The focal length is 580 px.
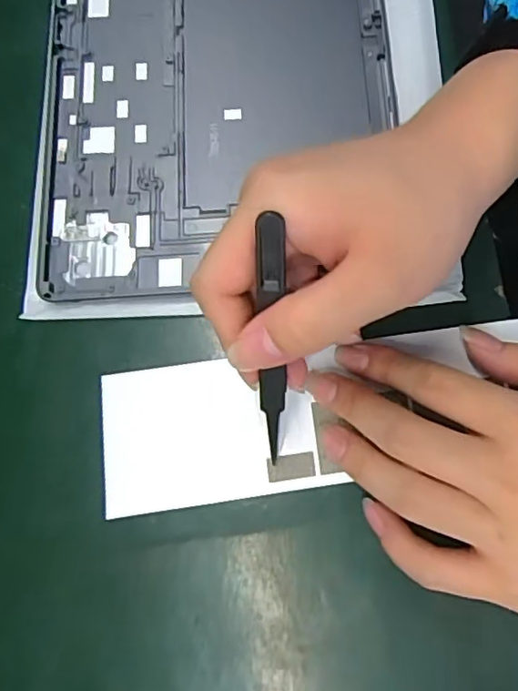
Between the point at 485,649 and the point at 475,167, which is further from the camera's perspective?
the point at 485,649

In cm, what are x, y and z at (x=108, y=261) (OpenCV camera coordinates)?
(-6.8, -4.0, 27.1)

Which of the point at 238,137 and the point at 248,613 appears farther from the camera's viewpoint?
the point at 238,137

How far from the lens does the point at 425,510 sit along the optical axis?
0.219 m

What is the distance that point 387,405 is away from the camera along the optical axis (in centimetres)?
22.9

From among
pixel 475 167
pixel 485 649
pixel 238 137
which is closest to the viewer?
pixel 475 167

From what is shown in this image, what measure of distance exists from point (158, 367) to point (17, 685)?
0.427 ft

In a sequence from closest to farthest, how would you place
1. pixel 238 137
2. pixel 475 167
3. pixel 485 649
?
pixel 475 167 → pixel 485 649 → pixel 238 137

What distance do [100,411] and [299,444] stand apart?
0.283ft

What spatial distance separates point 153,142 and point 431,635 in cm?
24.8

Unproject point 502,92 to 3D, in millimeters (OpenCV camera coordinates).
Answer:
(95, -98, 206)

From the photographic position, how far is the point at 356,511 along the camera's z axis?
25.1cm

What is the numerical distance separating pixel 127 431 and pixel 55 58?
185mm

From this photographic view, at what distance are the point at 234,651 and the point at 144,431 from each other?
92mm

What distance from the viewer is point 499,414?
0.214 m

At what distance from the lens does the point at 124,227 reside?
27.2 centimetres

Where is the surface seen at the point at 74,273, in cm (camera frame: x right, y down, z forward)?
(-8.3, -3.5, 27.2)

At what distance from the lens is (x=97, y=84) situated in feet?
0.934

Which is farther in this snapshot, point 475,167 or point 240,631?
point 240,631

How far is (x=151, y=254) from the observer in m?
0.269

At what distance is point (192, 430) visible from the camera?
10.24 inches

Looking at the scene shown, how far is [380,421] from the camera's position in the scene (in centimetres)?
22.6

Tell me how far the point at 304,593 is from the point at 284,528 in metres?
0.026
